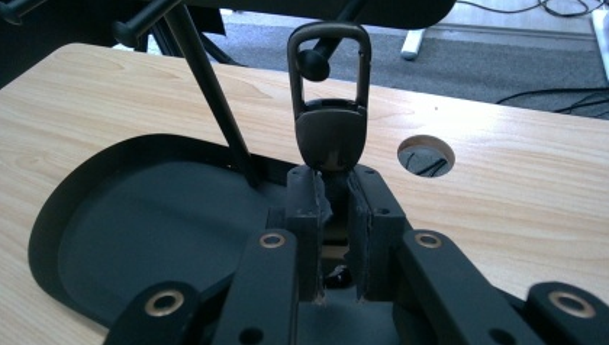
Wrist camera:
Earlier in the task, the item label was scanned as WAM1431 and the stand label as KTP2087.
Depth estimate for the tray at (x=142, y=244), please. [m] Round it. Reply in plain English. The camera is 0.26 m from the tray at (x=142, y=244).
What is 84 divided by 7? 12
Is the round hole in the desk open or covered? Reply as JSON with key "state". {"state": "open"}
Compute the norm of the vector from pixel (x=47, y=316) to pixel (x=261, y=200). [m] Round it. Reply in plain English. It comes to 0.18 m.
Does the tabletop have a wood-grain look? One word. Yes
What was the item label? WAM1431
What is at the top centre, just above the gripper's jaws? A dark, glossy clip with a loop
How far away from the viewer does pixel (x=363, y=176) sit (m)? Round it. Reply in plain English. Looks like 0.10 m.
